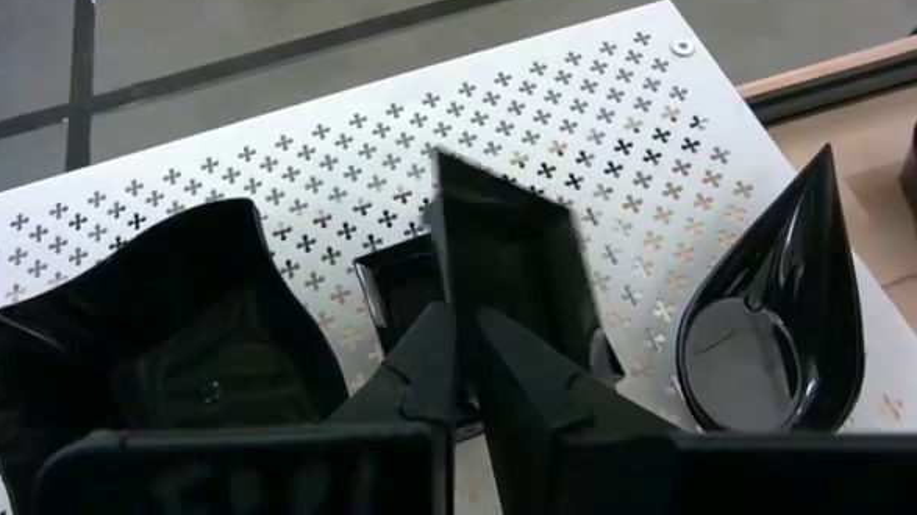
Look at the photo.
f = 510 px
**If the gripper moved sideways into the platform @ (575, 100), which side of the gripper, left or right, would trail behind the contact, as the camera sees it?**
left

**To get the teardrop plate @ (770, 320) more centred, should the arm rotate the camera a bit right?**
yes

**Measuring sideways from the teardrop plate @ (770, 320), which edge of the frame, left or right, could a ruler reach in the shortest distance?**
right

